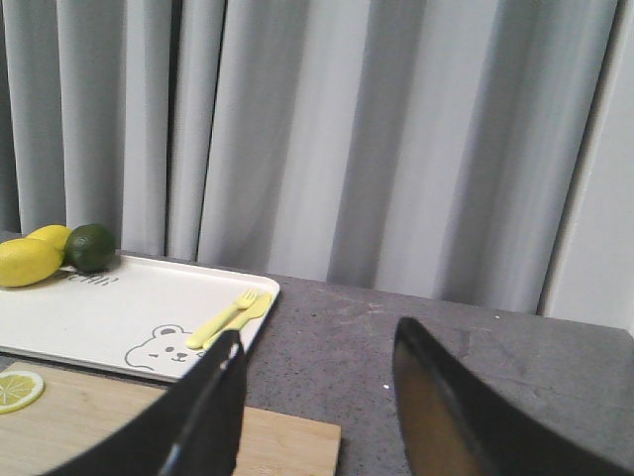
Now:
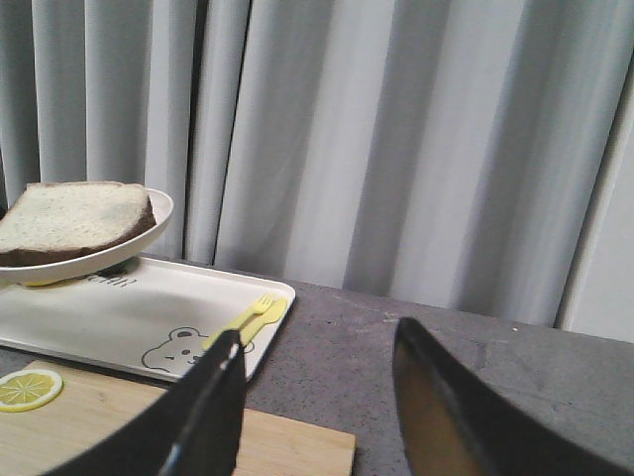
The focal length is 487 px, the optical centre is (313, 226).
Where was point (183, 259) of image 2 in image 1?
[166, 256]
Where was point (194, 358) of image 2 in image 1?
[178, 355]
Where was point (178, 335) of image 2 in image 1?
[162, 333]
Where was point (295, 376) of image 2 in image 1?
[280, 370]
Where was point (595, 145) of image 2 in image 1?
[572, 133]
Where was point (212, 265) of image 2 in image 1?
[195, 261]
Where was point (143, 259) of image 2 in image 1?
[124, 257]
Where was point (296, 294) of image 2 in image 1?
[280, 288]
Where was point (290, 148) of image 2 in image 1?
[271, 142]
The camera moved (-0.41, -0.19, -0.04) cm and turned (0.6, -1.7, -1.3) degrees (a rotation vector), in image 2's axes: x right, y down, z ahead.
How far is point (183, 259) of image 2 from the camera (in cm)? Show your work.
Match in image 1: (166, 256)
Lens distortion: small
Without the rotation = (166, 256) rotated by (-0.6, 1.7, 1.3) degrees = (181, 258)
Parallax in x = 181 - 183 = -2 px, too small to triangulate
Depth: about 82.6 cm
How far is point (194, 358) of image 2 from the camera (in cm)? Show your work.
Match in image 1: (178, 355)
Lens distortion: small
Without the rotation = (178, 355) rotated by (-0.6, 1.7, 1.3) degrees = (190, 357)
Parallax in x = 190 - 194 = -4 px, too small to triangulate
Depth: about 54.2 cm
